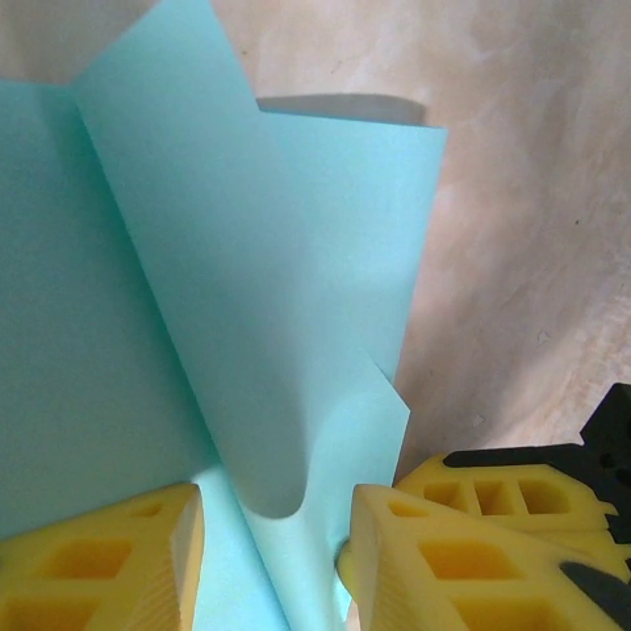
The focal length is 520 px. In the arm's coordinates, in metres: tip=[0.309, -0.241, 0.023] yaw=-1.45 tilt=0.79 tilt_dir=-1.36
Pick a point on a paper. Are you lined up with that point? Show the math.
Paper: pixel (253, 329)
Spot straight below the gripper: (272, 507)
Offset right in the image ≈ -0.006 m
Offset up in the image ≈ 0.038 m
Image right, in the arm's axes = (cos(yaw), sin(yaw)) = (cos(-1.45), sin(-1.45)) = (0.121, -0.993)
Image up, in the arm's axes = (-sin(yaw), cos(yaw)) = (0.993, 0.121)
Move = offset right · image right + offset up · image up = -0.006 · (0.121, -0.993) + 0.038 · (0.993, 0.121) = (0.037, 0.011) m
New position = tip + move = (0.309, -0.241) + (0.037, 0.011) = (0.346, -0.230) m
Length of the move = √(0.037² + 0.011²) = 0.039 m
Lined up (within 0.02 m)? 0.039 ≥ 0.02, so no
